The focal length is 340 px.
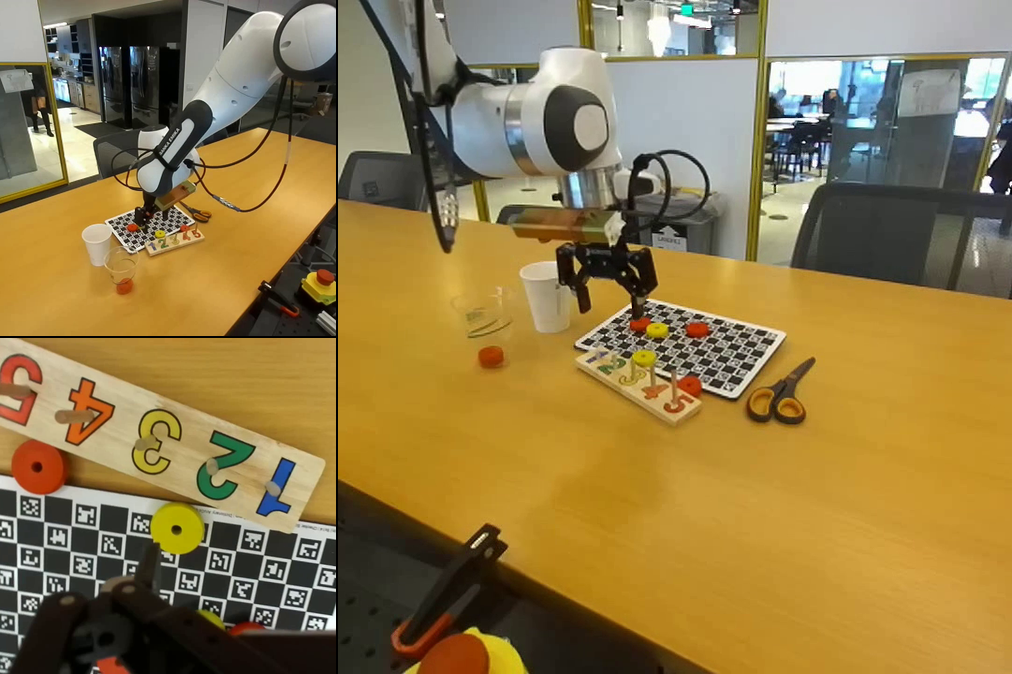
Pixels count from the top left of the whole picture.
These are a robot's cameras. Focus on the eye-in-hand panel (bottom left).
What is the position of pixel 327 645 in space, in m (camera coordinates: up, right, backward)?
(-0.037, 0.042, -0.089)

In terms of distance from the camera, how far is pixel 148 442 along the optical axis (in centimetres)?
19.2

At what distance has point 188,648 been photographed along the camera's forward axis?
0.081 meters

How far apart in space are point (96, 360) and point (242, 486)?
121 mm

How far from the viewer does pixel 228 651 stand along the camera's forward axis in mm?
79

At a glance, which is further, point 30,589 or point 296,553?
point 30,589

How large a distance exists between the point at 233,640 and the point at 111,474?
0.176m

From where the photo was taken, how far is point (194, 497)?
222 mm

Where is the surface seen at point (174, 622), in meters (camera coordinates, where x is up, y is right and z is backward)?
(-0.031, 0.002, -0.091)

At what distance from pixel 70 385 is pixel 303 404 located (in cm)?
14.4

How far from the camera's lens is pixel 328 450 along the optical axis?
0.716 feet

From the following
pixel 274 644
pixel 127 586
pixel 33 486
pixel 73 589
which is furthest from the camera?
pixel 73 589

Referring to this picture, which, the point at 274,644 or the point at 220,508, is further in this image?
the point at 220,508

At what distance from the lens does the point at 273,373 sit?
0.207m

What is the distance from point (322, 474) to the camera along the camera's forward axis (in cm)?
22.4

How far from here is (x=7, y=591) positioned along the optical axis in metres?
0.272

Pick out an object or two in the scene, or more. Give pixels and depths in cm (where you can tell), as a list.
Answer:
- checkered board (84,539): 25.2 cm
- yellow circle (211,619)
- numbered peg strip (153,434)

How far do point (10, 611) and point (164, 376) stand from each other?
8.37 inches
